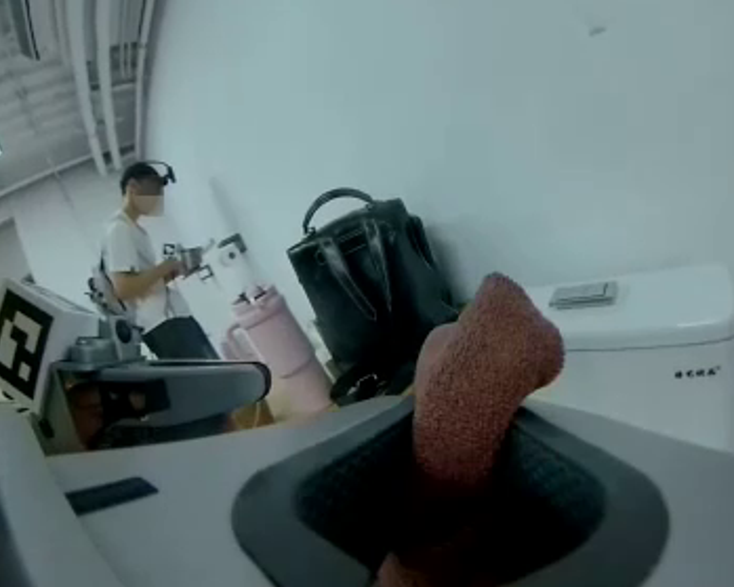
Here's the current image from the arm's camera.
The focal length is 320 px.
**Question:** What's the camera's distance to the cloth at x=476, y=402?
A: 27.0cm B: 8.5cm C: 15.2cm
**Answer:** B

**Question:** Give the depth of the tank at x=648, y=339 relative to the camera.
A: 24.0cm B: 51.1cm
**Answer:** A

**Question:** Determine whether the surface at x=173, y=116 is positioned at a distance of less than 400cm from the camera.
A: No B: Yes
**Answer:** B

**Question:** What is the distance between the surface at x=627, y=438 and the tank at x=648, y=339, measured point to point?
A: 46.4cm B: 27.4cm
**Answer:** B

**Question:** Depth comparison between the surface at x=348, y=318 and the surface at x=732, y=301: which is farther?
A: the surface at x=732, y=301 B: the surface at x=348, y=318
**Answer:** B

**Question:** distance camera the surface at x=181, y=53
A: 32.9cm B: 65.8cm C: 16.4cm D: 131.5cm
**Answer:** D

**Question:** What's the distance from my viewpoint to the surface at x=627, y=438?
A: 2.2cm B: 6.4cm C: 4.5cm D: 3.2cm
**Answer:** B

